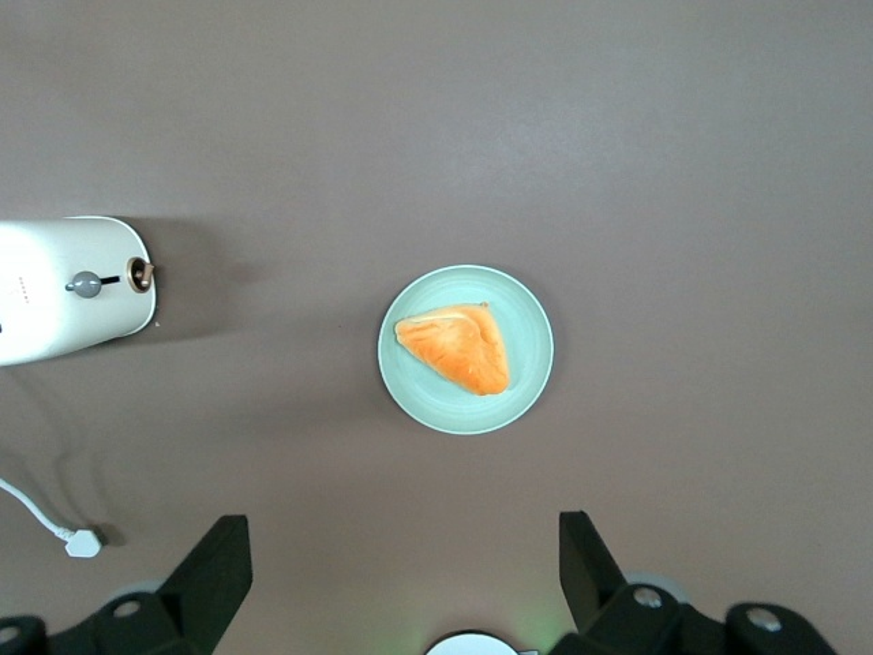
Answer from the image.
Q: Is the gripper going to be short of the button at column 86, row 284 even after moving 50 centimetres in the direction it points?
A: nope
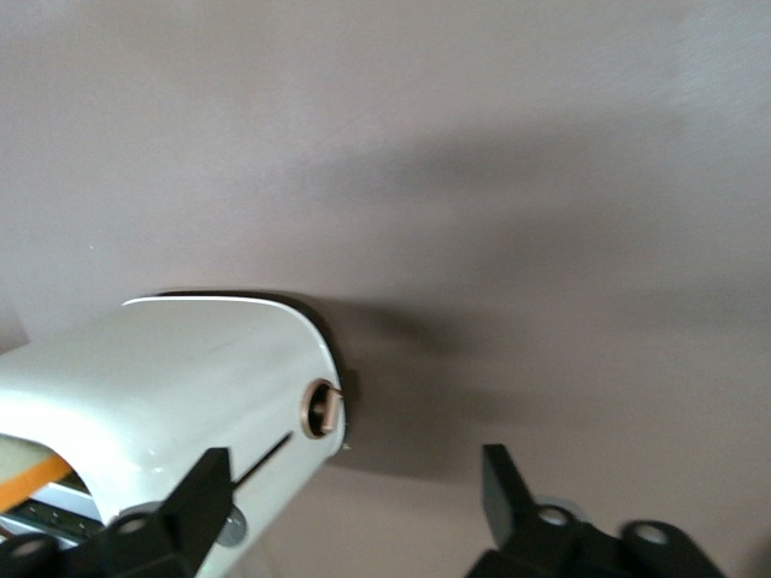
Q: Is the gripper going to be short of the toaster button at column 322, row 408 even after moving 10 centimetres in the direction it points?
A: yep
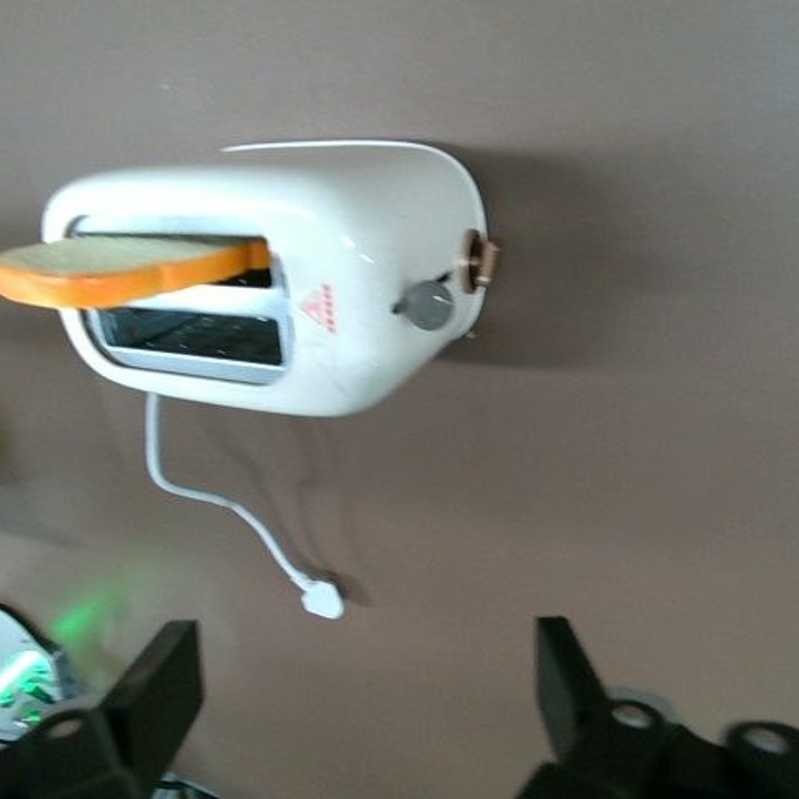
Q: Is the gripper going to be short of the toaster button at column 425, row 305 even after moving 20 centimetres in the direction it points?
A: nope
